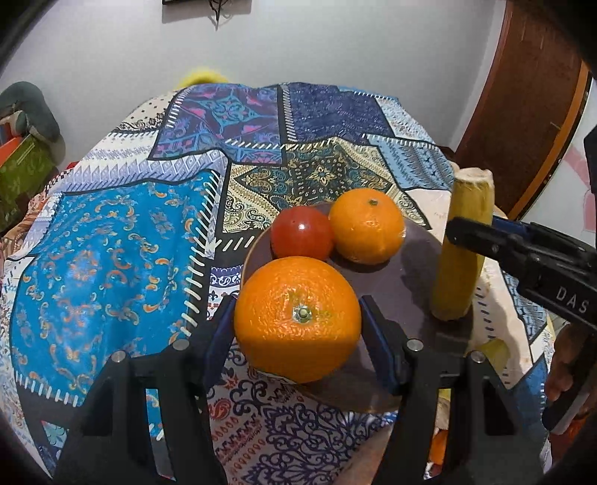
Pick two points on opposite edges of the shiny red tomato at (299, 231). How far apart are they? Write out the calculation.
Real span: about 4.6 cm
Edge pixels: (270, 230), (333, 234)
Span in the image = sqrt((333 - 270)^2 + (234 - 230)^2) = 63 px
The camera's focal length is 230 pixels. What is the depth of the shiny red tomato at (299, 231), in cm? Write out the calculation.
Distance = focal length * real span / span in the image = 230 * 4.6 / 63 = 16.8 cm
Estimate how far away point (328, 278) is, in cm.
9.6
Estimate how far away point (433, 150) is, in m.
0.369
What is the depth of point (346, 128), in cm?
34.1
